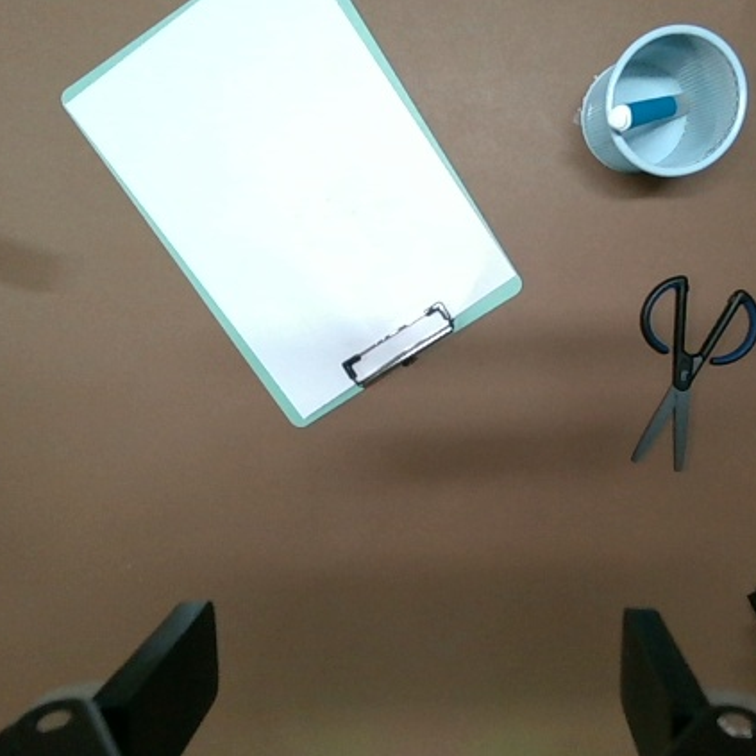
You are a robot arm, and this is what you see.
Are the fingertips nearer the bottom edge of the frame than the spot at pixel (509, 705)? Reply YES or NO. NO.
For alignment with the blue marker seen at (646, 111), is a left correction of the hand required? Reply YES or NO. NO
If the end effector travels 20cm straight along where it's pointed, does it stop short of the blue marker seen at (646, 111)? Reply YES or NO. YES
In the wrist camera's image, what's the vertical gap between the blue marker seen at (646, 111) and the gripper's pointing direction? In the gripper's frame, the blue marker seen at (646, 111) sits relative to its pointing line, up or down, at 20.0cm up.
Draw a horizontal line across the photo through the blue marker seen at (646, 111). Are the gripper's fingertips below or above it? The gripper's fingertips appear below the blue marker seen at (646, 111) in the photo.
